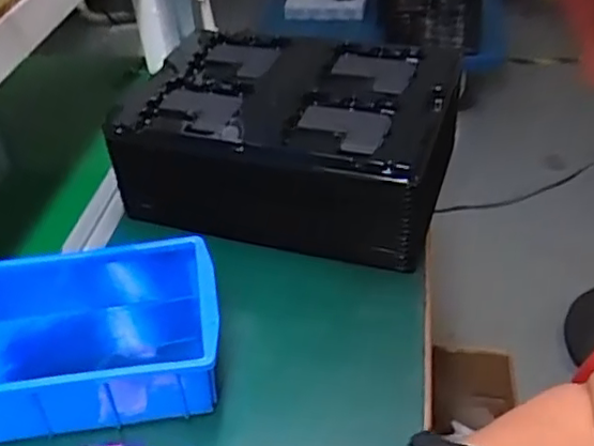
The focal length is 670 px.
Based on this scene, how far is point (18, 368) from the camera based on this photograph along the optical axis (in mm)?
514

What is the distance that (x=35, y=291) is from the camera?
532 millimetres

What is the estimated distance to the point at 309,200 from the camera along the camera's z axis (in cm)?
56.7

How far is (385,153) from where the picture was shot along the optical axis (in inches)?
21.15

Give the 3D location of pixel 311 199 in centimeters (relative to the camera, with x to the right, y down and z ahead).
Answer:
(1.2, -2.0, 56.5)

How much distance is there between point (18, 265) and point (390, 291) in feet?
1.000

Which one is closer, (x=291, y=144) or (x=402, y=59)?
(x=291, y=144)

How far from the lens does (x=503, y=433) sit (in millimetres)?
369

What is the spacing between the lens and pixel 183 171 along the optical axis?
597 mm

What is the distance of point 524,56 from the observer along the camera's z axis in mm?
2142

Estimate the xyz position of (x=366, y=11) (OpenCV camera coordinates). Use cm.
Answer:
(22.3, -68.3, 219.8)

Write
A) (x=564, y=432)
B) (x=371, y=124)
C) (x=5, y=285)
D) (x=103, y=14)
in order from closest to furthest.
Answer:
(x=564, y=432) → (x=5, y=285) → (x=371, y=124) → (x=103, y=14)

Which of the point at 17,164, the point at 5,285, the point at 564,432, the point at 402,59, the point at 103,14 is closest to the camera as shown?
the point at 564,432

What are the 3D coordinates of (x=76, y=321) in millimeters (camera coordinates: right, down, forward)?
(-184, 82, 554)

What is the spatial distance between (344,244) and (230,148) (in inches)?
5.04

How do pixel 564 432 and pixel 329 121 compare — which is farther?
pixel 329 121

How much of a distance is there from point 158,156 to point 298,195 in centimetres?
13.1

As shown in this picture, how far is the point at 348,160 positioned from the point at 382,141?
0.035 meters

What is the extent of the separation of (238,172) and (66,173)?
535 mm

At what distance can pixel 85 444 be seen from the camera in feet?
1.505

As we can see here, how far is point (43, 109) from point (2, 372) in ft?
1.777

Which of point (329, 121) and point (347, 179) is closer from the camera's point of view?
point (347, 179)

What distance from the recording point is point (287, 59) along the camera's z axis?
673 millimetres
